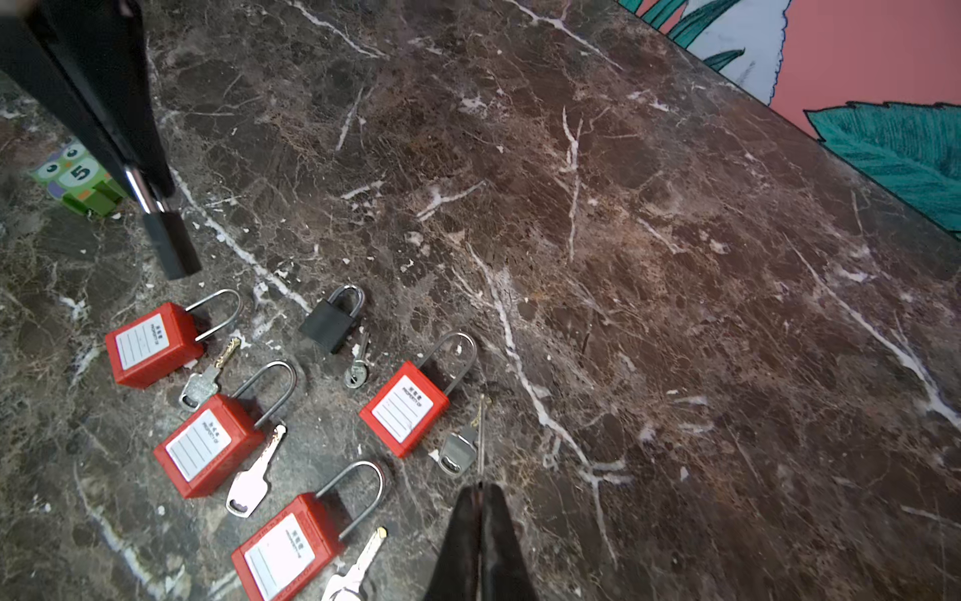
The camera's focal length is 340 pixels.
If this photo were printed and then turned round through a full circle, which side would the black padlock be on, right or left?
left
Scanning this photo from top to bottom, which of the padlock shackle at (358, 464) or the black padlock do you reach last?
the padlock shackle
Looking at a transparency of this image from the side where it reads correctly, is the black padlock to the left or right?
left
